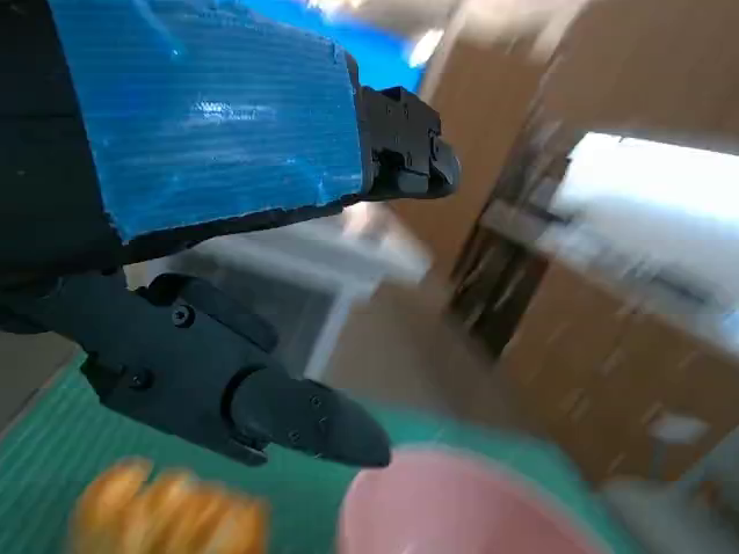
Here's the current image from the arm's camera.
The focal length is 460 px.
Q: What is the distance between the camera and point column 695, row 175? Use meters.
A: 2.318 meters
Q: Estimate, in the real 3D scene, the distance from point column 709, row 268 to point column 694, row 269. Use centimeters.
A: 7.0 centimeters
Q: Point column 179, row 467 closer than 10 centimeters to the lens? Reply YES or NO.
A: NO
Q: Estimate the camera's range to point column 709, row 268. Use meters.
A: 2.121 meters
